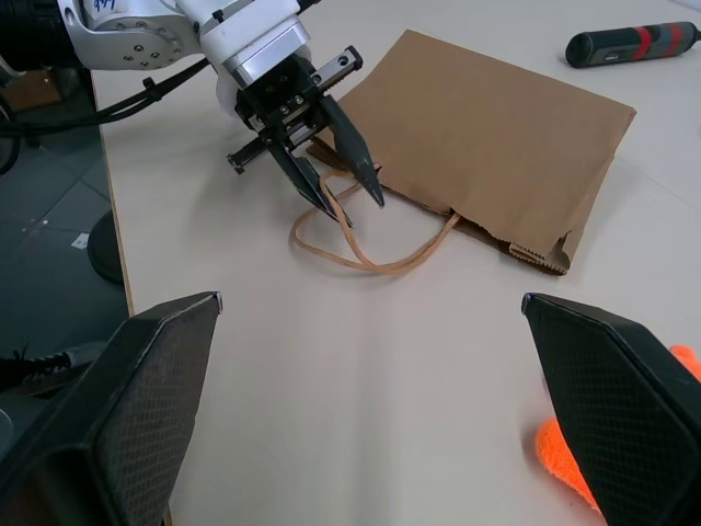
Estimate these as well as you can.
Between pixel (177, 387) and pixel (299, 357), the one closer to the camera is pixel (177, 387).
Between pixel (360, 315) and pixel (260, 450), the one closer to the camera is pixel (260, 450).
Between pixel (202, 193) and pixel (561, 385), the one closer to the camera is pixel (561, 385).
distance from pixel (360, 315) to pixel (157, 279) is roughly 13.5 cm
From pixel (561, 385) to pixel (260, 450) it is 17.3 cm.
The direct distance between pixel (202, 193) and pixel (177, 387) works out to 28.3 cm.
